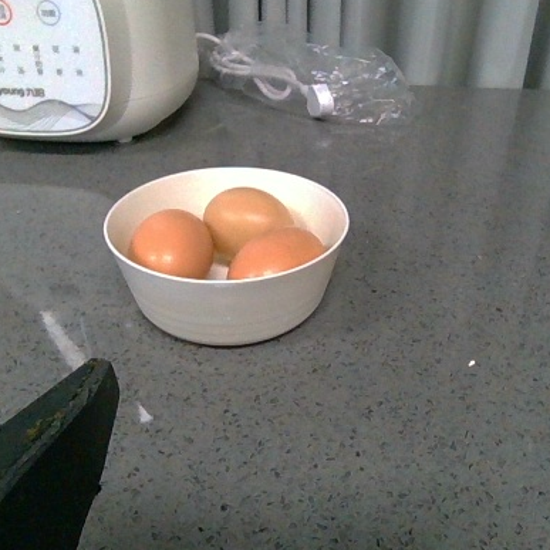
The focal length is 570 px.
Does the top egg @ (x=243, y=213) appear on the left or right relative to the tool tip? Left
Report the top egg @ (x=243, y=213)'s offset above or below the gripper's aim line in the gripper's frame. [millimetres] Down 62 millimetres
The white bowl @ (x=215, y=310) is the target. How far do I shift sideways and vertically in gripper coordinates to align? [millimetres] Left 41 millimetres; down 74 millimetres
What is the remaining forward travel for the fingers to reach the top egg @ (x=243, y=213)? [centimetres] 18.8 centimetres
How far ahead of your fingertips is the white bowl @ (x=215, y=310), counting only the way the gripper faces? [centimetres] 12.0 centimetres
